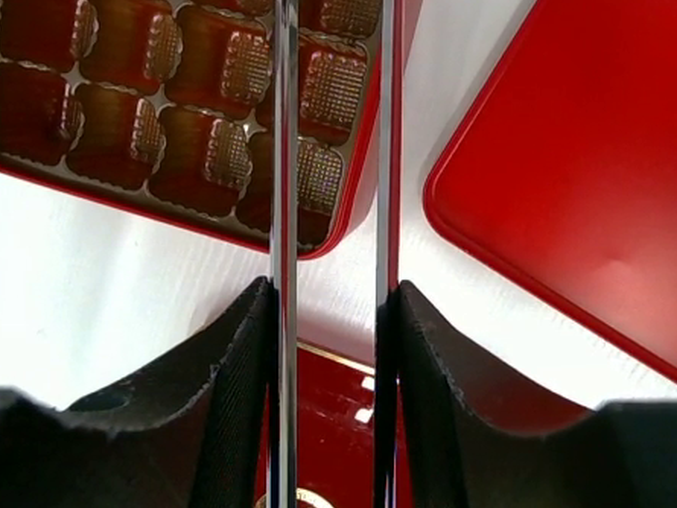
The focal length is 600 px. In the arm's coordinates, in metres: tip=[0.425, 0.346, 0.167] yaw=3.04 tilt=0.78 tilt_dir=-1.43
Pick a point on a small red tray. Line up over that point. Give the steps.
Small red tray: at (635, 168)
Going straight down, the gripper lands at: (408, 222)
Gap right in the image ≈ 0.101 m
Gap up in the image ≈ 0.028 m
Image right, in the arm's axes = (cos(yaw), sin(yaw)) = (cos(3.04), sin(3.04)) = (-0.995, 0.101)
Image up, in the arm's axes = (-sin(yaw), cos(yaw)) = (-0.101, -0.995)
Move = gap right * image right + gap up * image up = 0.101 * (-0.995, 0.101) + 0.028 * (-0.101, -0.995) = (-0.103, -0.018) m
Goal = tip + move = (0.425, 0.346) + (-0.103, -0.018) = (0.322, 0.328) m
Distance to move = sqrt((-0.103)^2 + (-0.018)^2) = 0.105 m
Lined up before the move (within 0.02 m)? 0.105 >= 0.02, so no
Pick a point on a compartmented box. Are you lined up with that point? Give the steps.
Compartmented box: at (120, 88)
Going straight down, the gripper lands at: (408, 222)
Gap right in the image ≈ -0.130 m
Gap up in the image ≈ 0.062 m
Image right, in the arm's axes = (cos(yaw), sin(yaw)) = (cos(3.04), sin(3.04)) = (-0.995, 0.101)
Image up, in the arm's axes = (-sin(yaw), cos(yaw)) = (-0.101, -0.995)
Move = gap right * image right + gap up * image up = -0.130 * (-0.995, 0.101) + 0.062 * (-0.101, -0.995) = (0.123, -0.075) m
Goal = tip + move = (0.425, 0.346) + (0.123, -0.075) = (0.548, 0.271) m
Distance to move = sqrt(0.123^2 + (-0.075)^2) = 0.144 m
Lined up (within 0.02 m)? 0.144 >= 0.02, so no
